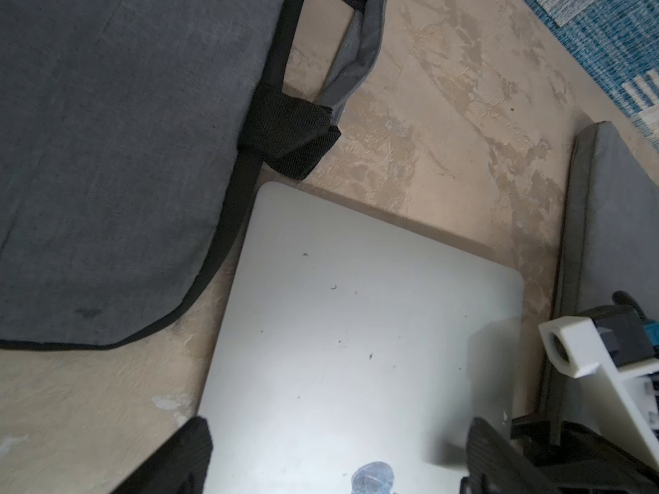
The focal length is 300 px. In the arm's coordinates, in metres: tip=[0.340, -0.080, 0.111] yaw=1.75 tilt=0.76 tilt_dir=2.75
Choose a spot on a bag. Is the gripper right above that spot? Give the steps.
Bag: pixel (109, 115)
Spot straight below the gripper: (272, 381)
Gap right in the image ≈ -0.082 m
Gap up in the image ≈ 0.115 m
Image right, in the arm's axes = (cos(yaw), sin(yaw)) = (cos(1.75), sin(1.75)) = (-0.178, 0.984)
Image up, in the arm's axes = (-sin(yaw), cos(yaw)) = (-0.984, -0.178)
Move = gap right · image right + gap up · image up = -0.082 · (-0.178, 0.984) + 0.115 · (-0.984, -0.178) = (-0.099, -0.101) m
New position = tip + move = (0.340, -0.080) + (-0.099, -0.101) = (0.241, -0.181) m
Length of the move = √((-0.099)² + (-0.101)²) = 0.141 m
Lined up (within 0.02 m)? 0.141 ≥ 0.02, so no
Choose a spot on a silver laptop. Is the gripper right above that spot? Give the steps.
Silver laptop: pixel (365, 354)
Spot straight below the gripper: (272, 381)
Gap right in the image ≈ 0.059 m
Gap up in the image ≈ 0.011 m
Image right, in the arm's axes = (cos(yaw), sin(yaw)) = (cos(1.75), sin(1.75)) = (-0.178, 0.984)
Image up, in the arm's axes = (-sin(yaw), cos(yaw)) = (-0.984, -0.178)
Move = gap right · image right + gap up · image up = 0.059 · (-0.178, 0.984) + 0.011 · (-0.984, -0.178) = (-0.021, 0.056) m
New position = tip + move = (0.340, -0.080) + (-0.021, 0.056) = (0.319, -0.024) m
Length of the move = √((-0.021)² + 0.056²) = 0.060 m
Lined up (within 0.02 m)? 0.060 ≥ 0.02, so no
